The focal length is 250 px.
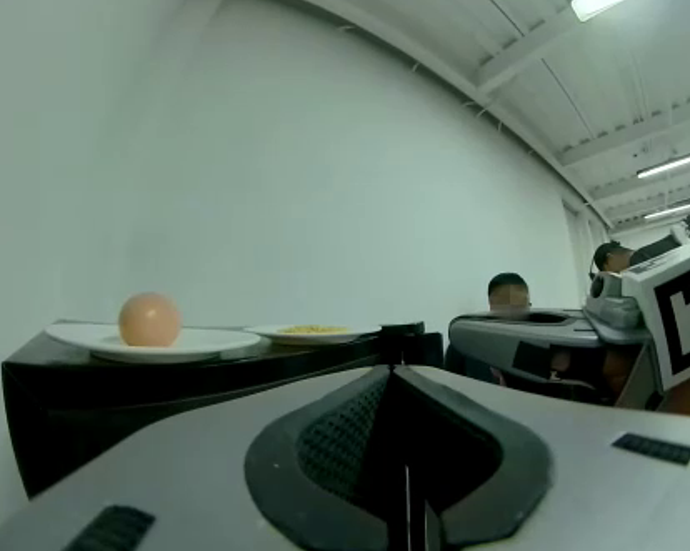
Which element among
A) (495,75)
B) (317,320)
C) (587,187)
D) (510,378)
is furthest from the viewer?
(587,187)

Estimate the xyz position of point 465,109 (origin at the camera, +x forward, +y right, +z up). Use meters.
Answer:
(1.462, 0.863, 1.227)

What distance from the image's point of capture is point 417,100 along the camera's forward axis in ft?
4.083

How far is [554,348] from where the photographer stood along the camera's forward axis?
112 mm

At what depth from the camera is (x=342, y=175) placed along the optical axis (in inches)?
39.54

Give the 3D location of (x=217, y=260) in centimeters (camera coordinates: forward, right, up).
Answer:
(79.7, -41.5, 4.1)

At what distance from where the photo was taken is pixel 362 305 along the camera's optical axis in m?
1.005

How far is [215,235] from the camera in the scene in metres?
0.796

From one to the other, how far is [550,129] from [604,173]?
1.478 meters

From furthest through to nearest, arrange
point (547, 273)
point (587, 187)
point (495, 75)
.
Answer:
point (587, 187) → point (547, 273) → point (495, 75)

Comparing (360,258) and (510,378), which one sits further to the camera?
(360,258)

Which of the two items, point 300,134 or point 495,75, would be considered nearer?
point 300,134

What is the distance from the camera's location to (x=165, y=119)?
27.75 inches

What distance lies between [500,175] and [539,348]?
195.2 cm

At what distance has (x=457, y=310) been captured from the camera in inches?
48.55

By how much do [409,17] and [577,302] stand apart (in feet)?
10.587

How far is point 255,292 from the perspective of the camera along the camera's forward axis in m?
0.845

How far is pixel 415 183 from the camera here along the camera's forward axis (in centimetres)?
117.6

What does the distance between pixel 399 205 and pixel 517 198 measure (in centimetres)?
126.4

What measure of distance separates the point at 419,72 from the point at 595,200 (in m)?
3.449

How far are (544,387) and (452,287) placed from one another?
1.198 meters

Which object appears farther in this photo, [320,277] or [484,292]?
[484,292]

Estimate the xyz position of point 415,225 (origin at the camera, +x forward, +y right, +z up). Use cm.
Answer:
(115.6, 33.9, 23.9)
